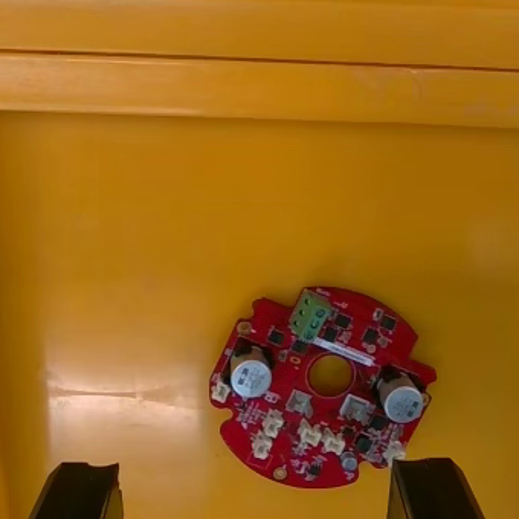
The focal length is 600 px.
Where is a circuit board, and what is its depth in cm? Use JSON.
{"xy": [321, 386], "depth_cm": 25.6}
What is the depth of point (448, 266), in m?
0.245
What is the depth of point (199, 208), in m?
0.236
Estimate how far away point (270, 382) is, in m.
0.250
